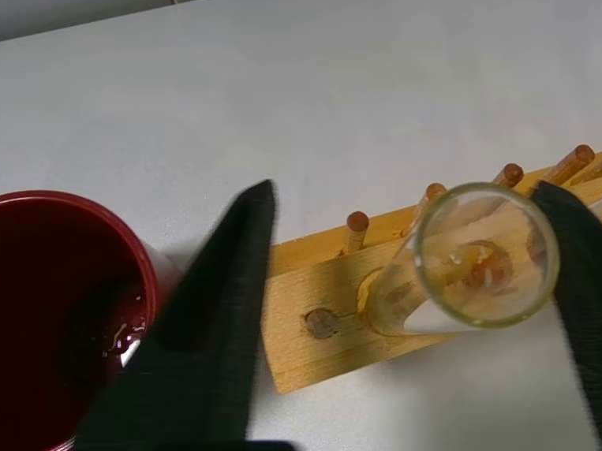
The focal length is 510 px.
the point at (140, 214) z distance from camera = 10 inches.
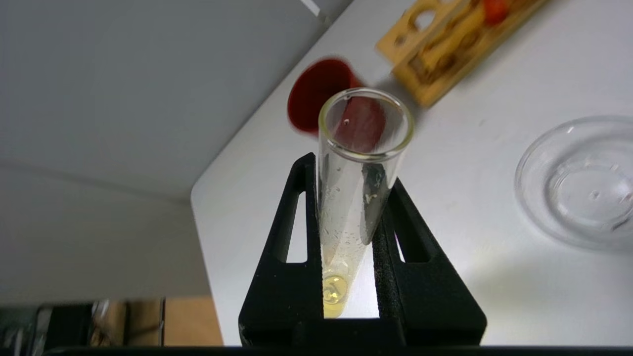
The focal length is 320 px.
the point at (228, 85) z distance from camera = 19 inches.
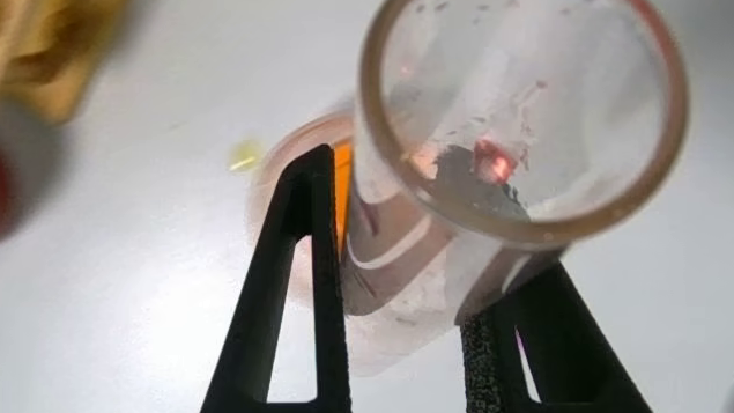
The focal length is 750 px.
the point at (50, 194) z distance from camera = 15 inches.
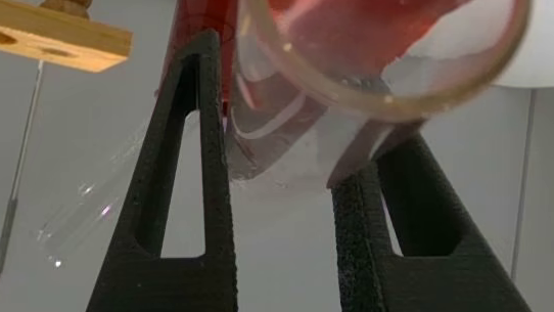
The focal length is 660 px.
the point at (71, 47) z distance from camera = 7 inches.
